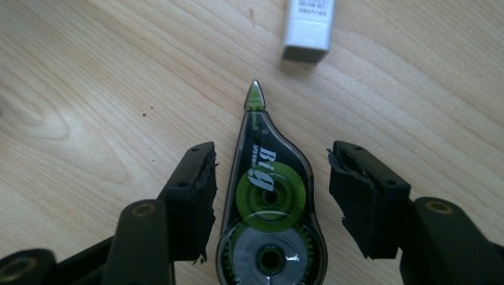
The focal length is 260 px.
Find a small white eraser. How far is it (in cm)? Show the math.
Location: (308, 26)
Edge pixels: (286, 27), (331, 32)
Apparent span = sqrt((331 - 286)^2 + (32 - 27)^2) = 45 px
Physical span ≈ 1.9 cm
Distance from the camera = focal length * physical span / apparent span = 260 * 1.9 / 45 = 11.0 cm
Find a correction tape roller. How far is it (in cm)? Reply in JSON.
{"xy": [270, 208], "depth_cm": 8.8}
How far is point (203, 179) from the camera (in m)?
0.080
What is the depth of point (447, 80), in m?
0.131
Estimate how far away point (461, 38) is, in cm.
13.2
